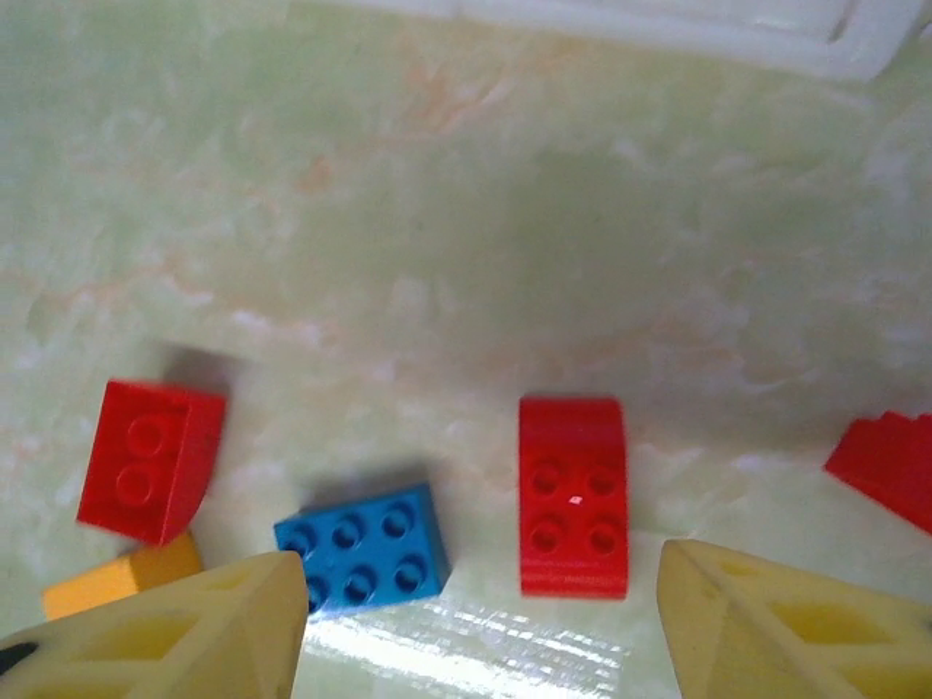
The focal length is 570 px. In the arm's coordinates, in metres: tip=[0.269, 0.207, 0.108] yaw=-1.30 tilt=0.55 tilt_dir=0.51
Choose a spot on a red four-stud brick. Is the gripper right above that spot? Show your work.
Red four-stud brick: pixel (574, 495)
Going straight down, the gripper lands at: (517, 498)
Gap right in the picture ≈ 0.017 m
Gap up in the picture ≈ 0.001 m
Picture right, in the arm's axes = (cos(yaw), sin(yaw)) = (cos(-1.30), sin(-1.30)) = (0.267, -0.964)
Picture up, in the arm's axes = (-sin(yaw), cos(yaw)) = (0.964, 0.267)
Move = gap right * picture right + gap up * picture up = 0.017 * (0.267, -0.964) + 0.001 * (0.964, 0.267) = (0.006, -0.016) m
New position = tip + move = (0.269, 0.207) + (0.006, -0.016) = (0.275, 0.191) m
Length of the move = sqrt(0.006^2 + (-0.016)^2) = 0.017 m
Lined up (within 0.02 m)? 0.017 < 0.02, so yes
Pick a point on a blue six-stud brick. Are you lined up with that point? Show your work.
Blue six-stud brick: pixel (361, 546)
Going straight down, the gripper lands at: (517, 498)
Gap right in the picture ≈ -0.049 m
Gap up in the picture ≈ -0.015 m
Picture right, in the arm's axes = (cos(yaw), sin(yaw)) = (cos(-1.30), sin(-1.30)) = (0.267, -0.964)
Picture up, in the arm's axes = (-sin(yaw), cos(yaw)) = (0.964, 0.267)
Move = gap right * picture right + gap up * picture up = -0.049 * (0.267, -0.964) + (-0.015) * (0.964, 0.267) = (-0.028, 0.043) m
New position = tip + move = (0.269, 0.207) + (-0.028, 0.043) = (0.241, 0.250) m
Length of the move = sqrt((-0.028)^2 + 0.043^2) = 0.051 m
Lined up (within 0.02 m)? 0.051 >= 0.02, so no
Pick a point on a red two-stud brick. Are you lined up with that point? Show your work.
Red two-stud brick: pixel (149, 455)
Going straight down, the gripper lands at: (517, 498)
Gap right in the picture ≈ -0.119 m
Gap up in the picture ≈ 0.014 m
Picture right, in the arm's axes = (cos(yaw), sin(yaw)) = (cos(-1.30), sin(-1.30)) = (0.267, -0.964)
Picture up, in the arm's axes = (-sin(yaw), cos(yaw)) = (0.964, 0.267)
Move = gap right * picture right + gap up * picture up = -0.119 * (0.267, -0.964) + 0.014 * (0.964, 0.267) = (-0.018, 0.118) m
New position = tip + move = (0.269, 0.207) + (-0.018, 0.118) = (0.251, 0.325) m
Length of the move = sqrt((-0.018)^2 + 0.118^2) = 0.119 m
Lined up (within 0.02 m)? 0.119 >= 0.02, so no
